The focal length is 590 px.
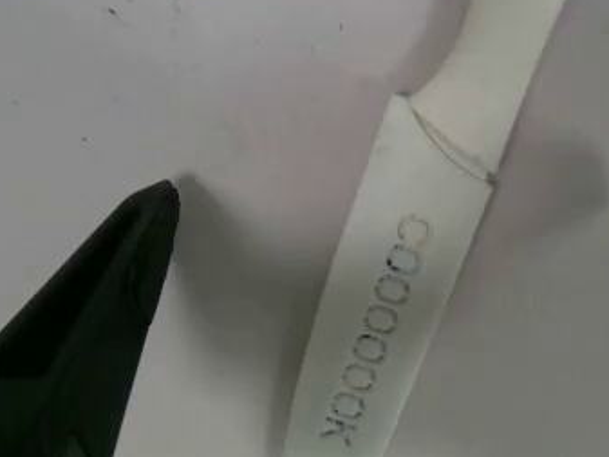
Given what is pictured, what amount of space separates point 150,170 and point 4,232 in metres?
0.037

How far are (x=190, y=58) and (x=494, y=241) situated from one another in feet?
0.262

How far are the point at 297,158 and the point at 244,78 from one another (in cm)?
2.1

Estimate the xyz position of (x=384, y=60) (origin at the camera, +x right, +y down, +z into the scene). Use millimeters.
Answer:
(18, -37, 128)

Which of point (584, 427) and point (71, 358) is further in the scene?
point (584, 427)

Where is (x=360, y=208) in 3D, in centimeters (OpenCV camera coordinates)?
(1.3, -0.4, 13.2)

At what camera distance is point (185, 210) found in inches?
5.46

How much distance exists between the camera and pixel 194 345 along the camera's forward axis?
5.78 inches

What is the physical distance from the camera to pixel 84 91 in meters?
0.134

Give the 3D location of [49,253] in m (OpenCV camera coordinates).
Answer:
(-0.058, 0.006, 0.143)

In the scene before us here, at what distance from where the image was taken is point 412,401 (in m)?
0.145

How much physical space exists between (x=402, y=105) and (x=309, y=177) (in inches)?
1.04

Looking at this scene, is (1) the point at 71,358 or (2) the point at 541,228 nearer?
(1) the point at 71,358

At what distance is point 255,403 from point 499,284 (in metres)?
0.067

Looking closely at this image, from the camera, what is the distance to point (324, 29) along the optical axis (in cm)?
12.8

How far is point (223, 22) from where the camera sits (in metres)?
0.129

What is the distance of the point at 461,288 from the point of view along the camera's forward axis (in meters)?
0.138

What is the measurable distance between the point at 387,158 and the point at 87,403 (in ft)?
0.253

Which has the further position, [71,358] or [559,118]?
[559,118]

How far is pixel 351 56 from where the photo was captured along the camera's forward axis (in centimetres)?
12.8

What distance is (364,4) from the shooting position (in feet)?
0.413
